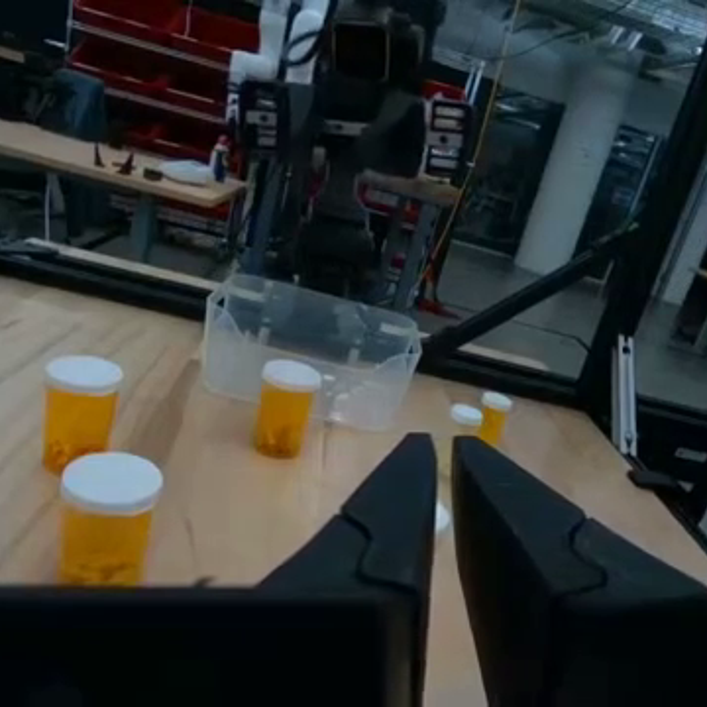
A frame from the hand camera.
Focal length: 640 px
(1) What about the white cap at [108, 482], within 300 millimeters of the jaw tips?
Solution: yes
